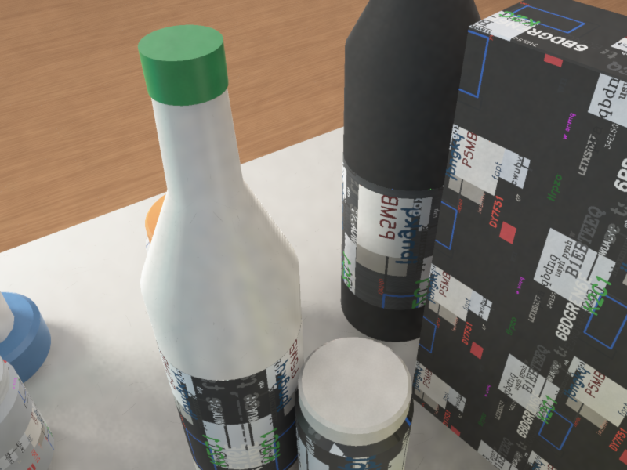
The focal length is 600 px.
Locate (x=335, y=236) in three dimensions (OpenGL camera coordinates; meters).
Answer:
(0.022, -0.002, -0.583)

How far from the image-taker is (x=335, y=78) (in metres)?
2.134

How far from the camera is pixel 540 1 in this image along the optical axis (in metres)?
0.276

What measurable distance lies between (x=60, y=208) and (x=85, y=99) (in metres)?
0.598

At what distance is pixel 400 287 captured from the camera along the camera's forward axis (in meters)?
0.444

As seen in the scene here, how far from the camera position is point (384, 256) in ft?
1.398

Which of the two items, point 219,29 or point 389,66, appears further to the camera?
point 219,29

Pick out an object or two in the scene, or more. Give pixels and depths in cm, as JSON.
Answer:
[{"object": "bottle", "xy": [218, 269], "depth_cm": 25.2}, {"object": "jar", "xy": [353, 407], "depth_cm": 29.4}]

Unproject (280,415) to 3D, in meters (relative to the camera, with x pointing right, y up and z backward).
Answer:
(-0.018, -0.098, -0.324)

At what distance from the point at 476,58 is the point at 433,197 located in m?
0.137

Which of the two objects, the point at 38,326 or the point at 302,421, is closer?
the point at 302,421

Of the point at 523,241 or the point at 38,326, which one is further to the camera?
the point at 38,326

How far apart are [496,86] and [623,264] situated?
0.094m

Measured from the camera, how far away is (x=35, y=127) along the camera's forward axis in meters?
1.928

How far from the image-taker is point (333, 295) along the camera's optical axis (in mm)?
526

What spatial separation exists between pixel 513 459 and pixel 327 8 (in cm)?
250.5

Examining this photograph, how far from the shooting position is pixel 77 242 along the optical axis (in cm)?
58.4

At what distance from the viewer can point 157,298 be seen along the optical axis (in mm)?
267
